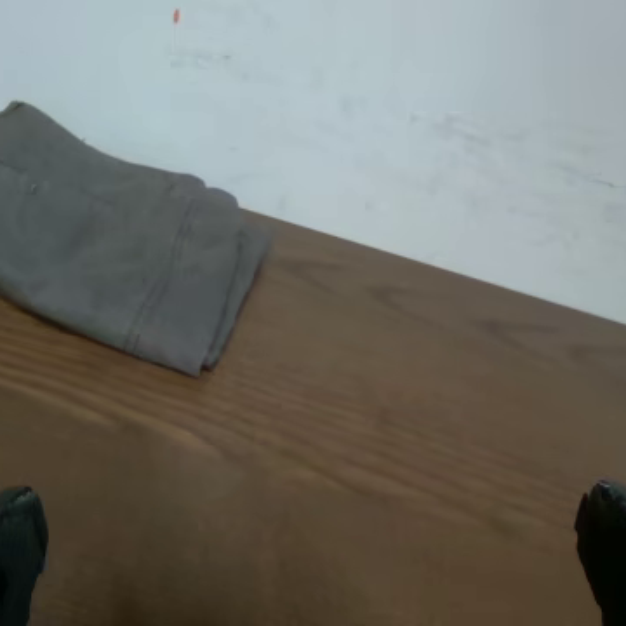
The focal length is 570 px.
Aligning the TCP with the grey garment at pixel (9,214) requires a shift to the left.
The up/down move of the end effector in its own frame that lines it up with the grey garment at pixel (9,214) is 1.6 inches down.
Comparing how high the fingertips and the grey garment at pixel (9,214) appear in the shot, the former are lower.
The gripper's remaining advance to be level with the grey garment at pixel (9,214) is 12.6 inches.
